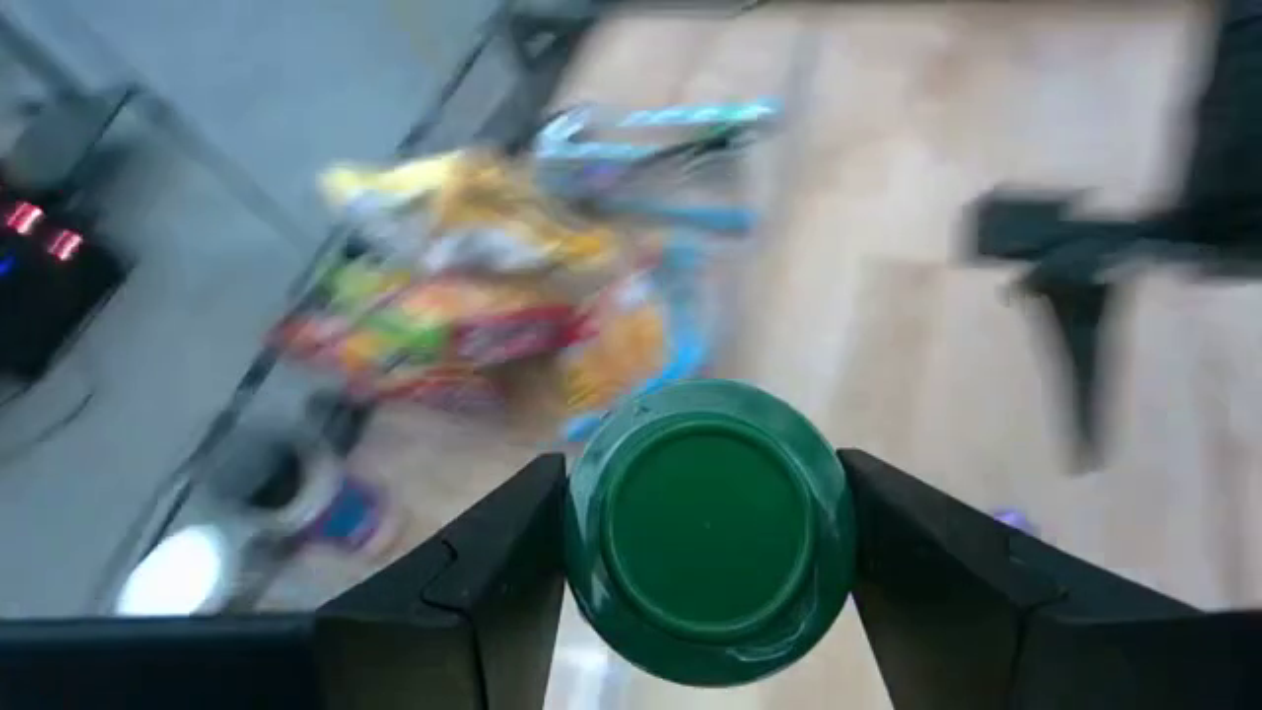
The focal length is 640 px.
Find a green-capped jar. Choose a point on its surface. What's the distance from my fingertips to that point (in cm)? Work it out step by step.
Where the fingertips would meet: pixel (695, 473), depth ≈ 11.0 cm
Green-capped jar: pixel (710, 533), depth ≈ 8.3 cm
Ahead = object depth - fingertip depth = 8.3 - 11.0 = -2.7 cm
Right of the fingertips ≈ 0.0 cm
Down from the fingertips ≈ 0.3 cm
Straight-line distance = √(ahead² + right² + down²) = √((-2.7)² + 0.0² + 0.3²) = 2.7 cm
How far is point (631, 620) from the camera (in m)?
0.084
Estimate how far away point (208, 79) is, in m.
2.573
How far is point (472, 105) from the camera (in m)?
0.563
